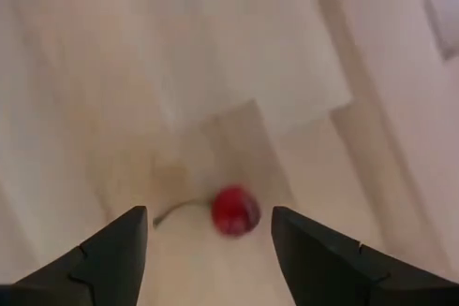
The red cherry at 236,211 is located 3 centimeters from the end effector's fingertips.
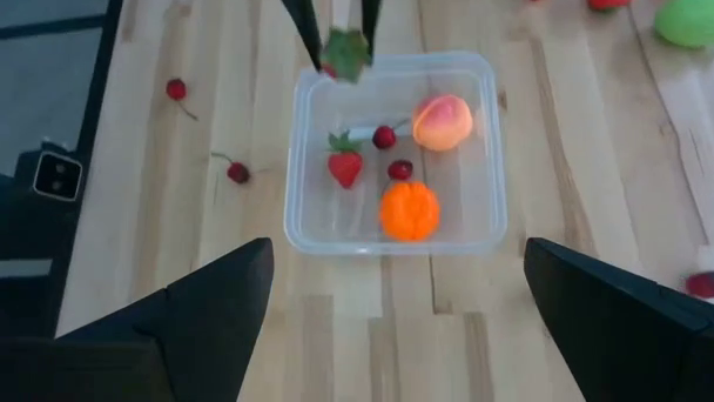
The orange ball at 410,209 is located 21 centimeters from the end effector's fingertips.
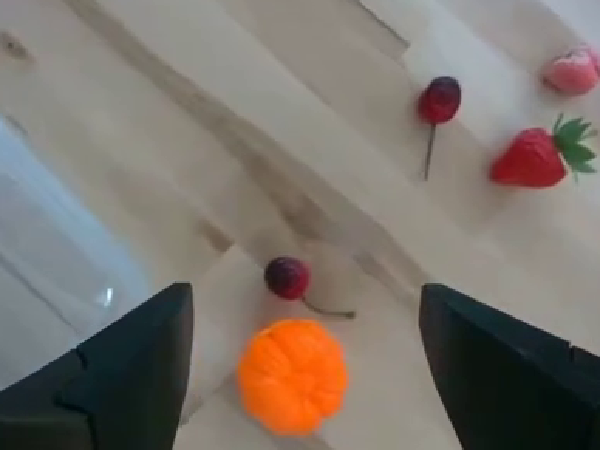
The cherry is located 14 centimeters from the end effector's fingertips.
